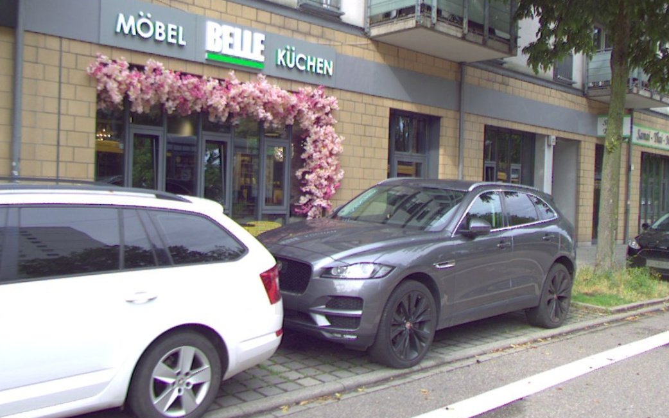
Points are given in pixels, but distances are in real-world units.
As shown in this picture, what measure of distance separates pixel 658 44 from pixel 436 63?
410 cm

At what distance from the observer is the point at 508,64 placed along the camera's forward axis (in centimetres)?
1598

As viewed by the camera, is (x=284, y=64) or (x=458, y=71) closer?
(x=284, y=64)

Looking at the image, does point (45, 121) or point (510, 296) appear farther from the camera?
point (45, 121)

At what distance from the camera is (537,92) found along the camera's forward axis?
1669 cm

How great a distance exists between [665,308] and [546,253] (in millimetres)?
3329

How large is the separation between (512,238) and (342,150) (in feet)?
17.9

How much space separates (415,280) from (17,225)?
3400mm

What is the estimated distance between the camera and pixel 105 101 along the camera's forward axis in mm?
8866

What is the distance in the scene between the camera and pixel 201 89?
972cm

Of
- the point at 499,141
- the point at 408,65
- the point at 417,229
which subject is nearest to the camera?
the point at 417,229

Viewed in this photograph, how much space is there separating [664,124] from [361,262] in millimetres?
20731

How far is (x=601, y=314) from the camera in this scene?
8618 millimetres

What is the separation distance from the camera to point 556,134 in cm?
1751

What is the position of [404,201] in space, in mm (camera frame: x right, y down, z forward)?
(857, -89, 8044)

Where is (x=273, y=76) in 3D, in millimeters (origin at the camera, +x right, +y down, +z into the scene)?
(-1041, -2152, 10642)

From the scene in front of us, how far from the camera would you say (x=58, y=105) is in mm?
8147

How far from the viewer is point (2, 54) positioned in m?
7.64

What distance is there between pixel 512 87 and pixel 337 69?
6.05 meters

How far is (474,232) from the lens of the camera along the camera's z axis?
6.43m

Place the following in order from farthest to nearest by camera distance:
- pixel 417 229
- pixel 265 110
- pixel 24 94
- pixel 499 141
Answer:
pixel 499 141 > pixel 265 110 > pixel 24 94 > pixel 417 229

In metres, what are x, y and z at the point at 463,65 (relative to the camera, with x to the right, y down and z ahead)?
(2.82, -3.05, 14.27)
